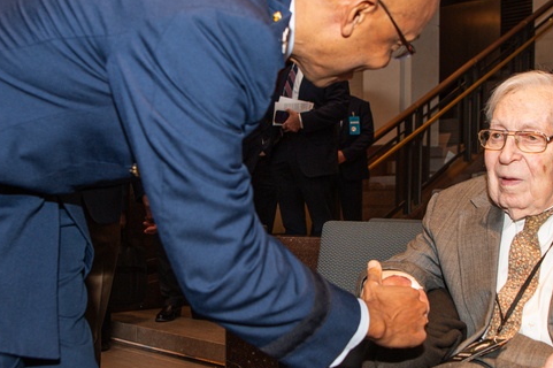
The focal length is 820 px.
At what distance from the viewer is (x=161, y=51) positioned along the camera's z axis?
3.34 ft

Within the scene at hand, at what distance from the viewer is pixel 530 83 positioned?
6.23 ft

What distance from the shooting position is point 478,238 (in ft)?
6.24

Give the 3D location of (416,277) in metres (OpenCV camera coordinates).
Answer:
(0.33, 0.22, 1.90)

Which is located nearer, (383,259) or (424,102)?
(383,259)

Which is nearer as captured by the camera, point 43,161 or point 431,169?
point 43,161

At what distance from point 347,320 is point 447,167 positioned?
220 inches

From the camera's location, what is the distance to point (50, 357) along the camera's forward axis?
48.8 inches

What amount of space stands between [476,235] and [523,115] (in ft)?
0.96

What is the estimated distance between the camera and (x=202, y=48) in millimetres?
1014

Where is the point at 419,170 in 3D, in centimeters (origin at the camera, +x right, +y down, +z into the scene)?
(105, -9, 602)

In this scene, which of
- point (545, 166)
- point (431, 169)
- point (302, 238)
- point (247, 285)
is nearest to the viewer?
point (247, 285)

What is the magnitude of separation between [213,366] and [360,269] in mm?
2251

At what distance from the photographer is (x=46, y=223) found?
1.31 m

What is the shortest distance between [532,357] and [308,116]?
328 cm

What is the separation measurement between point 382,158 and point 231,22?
4682mm

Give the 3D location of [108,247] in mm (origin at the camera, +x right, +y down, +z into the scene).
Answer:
(-458, 175, 2230)

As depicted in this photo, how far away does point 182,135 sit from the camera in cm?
102

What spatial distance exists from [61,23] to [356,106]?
4525mm

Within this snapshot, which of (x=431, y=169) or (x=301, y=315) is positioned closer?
(x=301, y=315)

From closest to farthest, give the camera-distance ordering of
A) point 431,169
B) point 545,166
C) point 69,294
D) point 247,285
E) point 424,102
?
point 247,285, point 69,294, point 545,166, point 424,102, point 431,169

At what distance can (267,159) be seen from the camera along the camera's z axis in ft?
16.6

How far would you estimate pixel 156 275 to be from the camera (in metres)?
6.00
